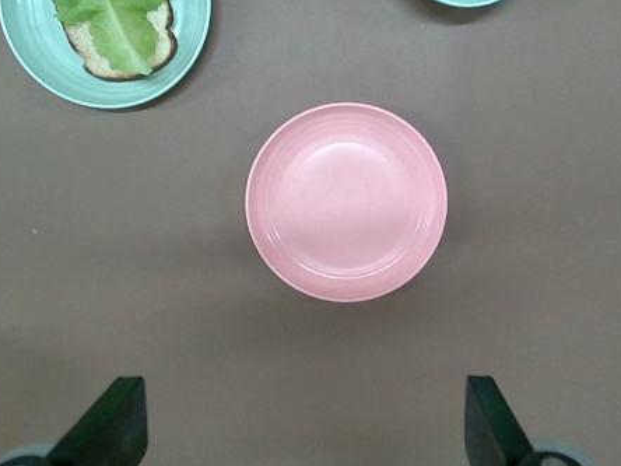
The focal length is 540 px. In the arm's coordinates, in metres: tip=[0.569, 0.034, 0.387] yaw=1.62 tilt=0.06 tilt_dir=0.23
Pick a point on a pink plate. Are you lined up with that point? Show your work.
Pink plate: at (344, 205)
Going straight down, the gripper lands at: (327, 190)
Error right in the picture ~ 0.016 m
Error up in the picture ~ -0.015 m
Picture right, in the arm's axes = (cos(yaw), sin(yaw)) = (cos(1.62), sin(1.62)) = (-0.049, 0.999)
Picture up, in the arm's axes = (-sin(yaw), cos(yaw)) = (-0.999, -0.049)
Move = error right * picture right + error up * picture up = 0.016 * (-0.049, 0.999) + (-0.015) * (-0.999, -0.049) = (0.014, 0.017) m
Goal = tip + move = (0.569, 0.034) + (0.014, 0.017) = (0.583, 0.051) m
Length of the move = sqrt(0.014**2 + 0.017**2) = 0.022 m
Lined up (within 0.02 m)? 0.022 >= 0.02, so no
